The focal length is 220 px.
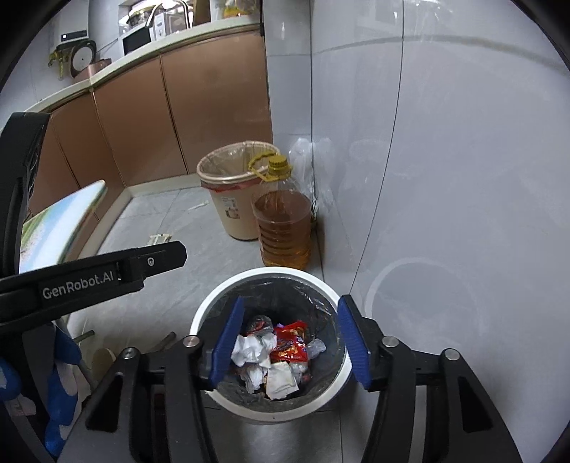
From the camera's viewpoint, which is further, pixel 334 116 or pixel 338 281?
pixel 338 281

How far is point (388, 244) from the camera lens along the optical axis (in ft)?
0.656

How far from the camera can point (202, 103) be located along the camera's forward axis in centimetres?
73.9

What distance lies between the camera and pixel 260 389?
1.149 ft

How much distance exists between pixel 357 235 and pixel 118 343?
0.760m

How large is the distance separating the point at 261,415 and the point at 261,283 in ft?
0.724

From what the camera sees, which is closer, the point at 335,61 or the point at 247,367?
the point at 335,61

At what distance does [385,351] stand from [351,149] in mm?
287

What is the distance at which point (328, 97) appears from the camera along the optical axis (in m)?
0.387

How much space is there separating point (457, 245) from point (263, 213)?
0.475m

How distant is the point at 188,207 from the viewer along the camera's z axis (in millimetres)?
940

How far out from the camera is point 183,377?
53 mm

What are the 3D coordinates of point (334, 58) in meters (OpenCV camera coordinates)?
(0.079, -0.328, 0.285)

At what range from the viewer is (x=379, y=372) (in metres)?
0.064

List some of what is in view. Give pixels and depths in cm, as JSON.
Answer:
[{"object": "paper", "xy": [253, 347], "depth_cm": 35.5}]

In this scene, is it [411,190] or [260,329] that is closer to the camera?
[411,190]

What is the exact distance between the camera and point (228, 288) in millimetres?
351

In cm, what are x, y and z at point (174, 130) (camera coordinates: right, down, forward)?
(-53.3, -51.5, 80.8)
